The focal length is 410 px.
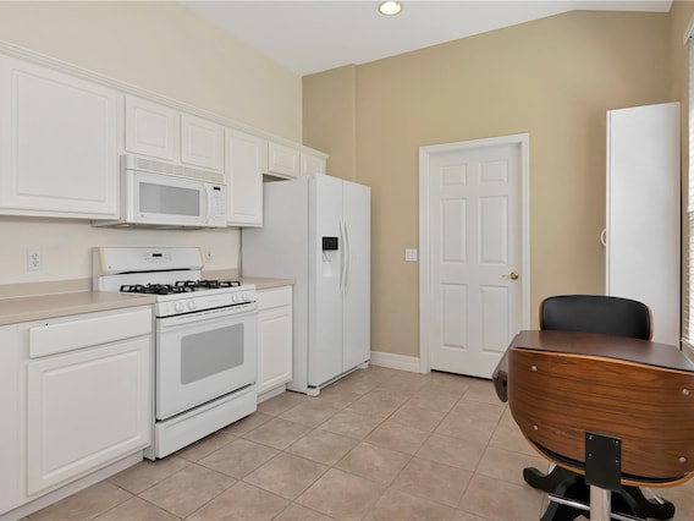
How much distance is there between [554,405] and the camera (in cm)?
133

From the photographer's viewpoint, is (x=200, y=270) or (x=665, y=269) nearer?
(x=665, y=269)

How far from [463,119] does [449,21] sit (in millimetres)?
805

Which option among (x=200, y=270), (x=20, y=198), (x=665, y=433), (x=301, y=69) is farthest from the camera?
(x=301, y=69)

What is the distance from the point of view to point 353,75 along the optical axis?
4.23 metres

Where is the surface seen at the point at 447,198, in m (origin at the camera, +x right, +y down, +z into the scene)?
(0.95, -0.58, 3.87)

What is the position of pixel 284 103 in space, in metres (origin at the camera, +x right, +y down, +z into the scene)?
(-0.66, -1.64, 4.30)

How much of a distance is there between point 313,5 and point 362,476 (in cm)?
330

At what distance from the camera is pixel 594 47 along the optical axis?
125 inches

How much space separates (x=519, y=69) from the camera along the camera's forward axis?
3.48 metres

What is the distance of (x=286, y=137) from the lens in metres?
4.32

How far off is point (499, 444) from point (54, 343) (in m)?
2.48

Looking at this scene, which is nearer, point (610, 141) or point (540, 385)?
point (540, 385)

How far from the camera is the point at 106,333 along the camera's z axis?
2081 millimetres

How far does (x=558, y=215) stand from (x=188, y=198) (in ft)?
9.37

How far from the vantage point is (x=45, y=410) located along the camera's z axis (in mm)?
1868

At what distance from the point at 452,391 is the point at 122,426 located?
2.45m

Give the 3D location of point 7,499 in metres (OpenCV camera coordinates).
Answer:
(-1.43, 1.01, 1.76)

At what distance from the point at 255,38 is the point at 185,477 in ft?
11.5

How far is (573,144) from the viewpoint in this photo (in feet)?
10.7

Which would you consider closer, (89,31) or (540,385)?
(540,385)

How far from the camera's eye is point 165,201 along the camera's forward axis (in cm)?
271

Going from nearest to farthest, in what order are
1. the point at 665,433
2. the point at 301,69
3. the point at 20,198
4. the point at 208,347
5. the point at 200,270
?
1. the point at 665,433
2. the point at 20,198
3. the point at 208,347
4. the point at 200,270
5. the point at 301,69
